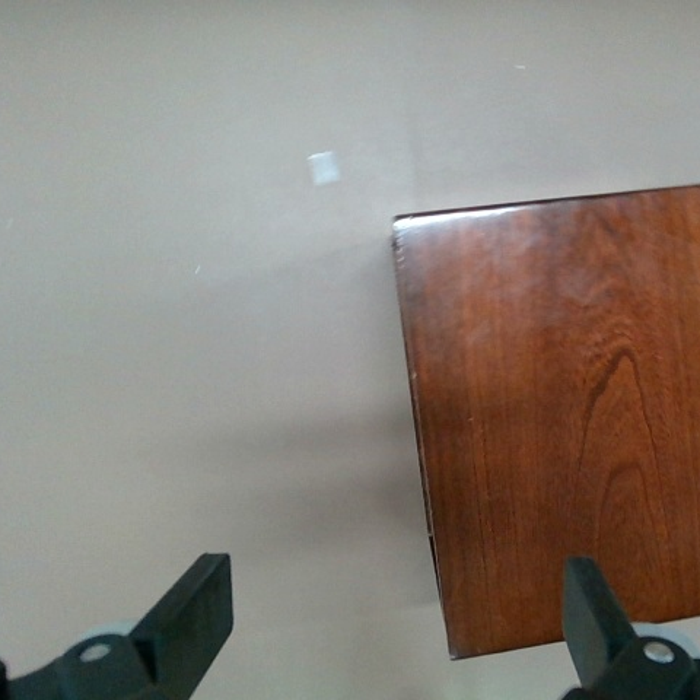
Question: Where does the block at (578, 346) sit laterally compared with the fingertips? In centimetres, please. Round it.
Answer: Just about 12 cm right.

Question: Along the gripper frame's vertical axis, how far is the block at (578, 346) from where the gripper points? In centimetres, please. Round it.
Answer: It's 5 cm up in the gripper's frame.

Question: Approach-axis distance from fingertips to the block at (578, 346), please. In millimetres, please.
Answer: That'd be 257 mm.

